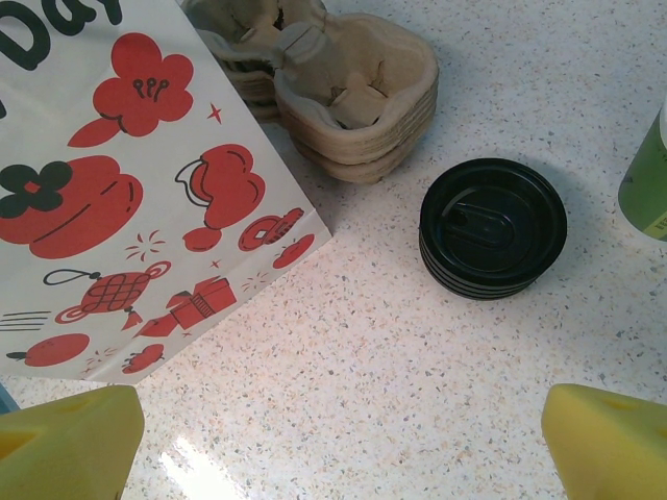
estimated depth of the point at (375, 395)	29.2cm.
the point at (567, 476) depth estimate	8.5cm.
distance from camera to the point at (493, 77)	36.6cm.
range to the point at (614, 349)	26.6cm.
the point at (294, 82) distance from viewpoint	30.4cm.
